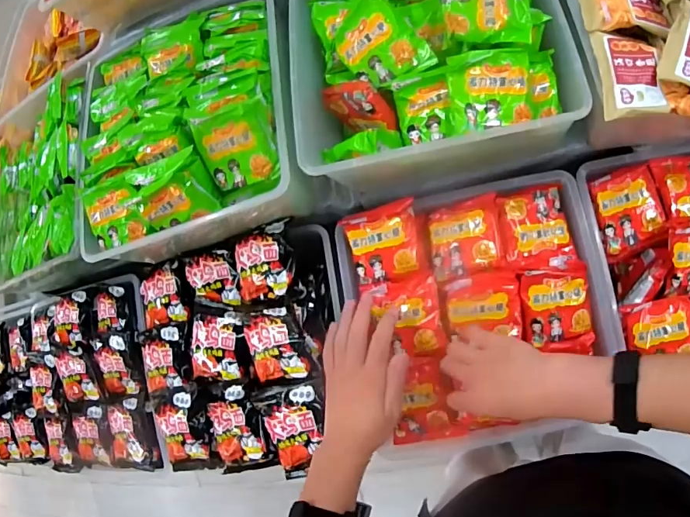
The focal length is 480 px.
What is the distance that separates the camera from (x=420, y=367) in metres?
0.532

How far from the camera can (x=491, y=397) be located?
0.410 metres

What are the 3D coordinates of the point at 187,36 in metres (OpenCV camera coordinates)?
(-0.211, -0.271, 0.531)

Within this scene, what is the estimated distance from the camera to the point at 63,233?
545 millimetres

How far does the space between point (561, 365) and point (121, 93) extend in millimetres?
620

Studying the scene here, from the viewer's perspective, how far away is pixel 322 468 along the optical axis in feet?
1.470

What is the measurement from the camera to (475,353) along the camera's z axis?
45.8 centimetres

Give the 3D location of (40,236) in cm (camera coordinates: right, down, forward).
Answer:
(-43.0, -2.8, 56.5)

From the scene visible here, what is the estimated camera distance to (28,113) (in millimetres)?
686

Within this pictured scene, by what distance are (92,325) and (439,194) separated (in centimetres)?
57.2

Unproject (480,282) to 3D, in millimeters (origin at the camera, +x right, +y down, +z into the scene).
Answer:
(154, 27, 526)

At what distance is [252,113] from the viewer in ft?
1.517

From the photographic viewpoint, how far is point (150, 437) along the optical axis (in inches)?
25.20

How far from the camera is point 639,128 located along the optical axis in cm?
49.1
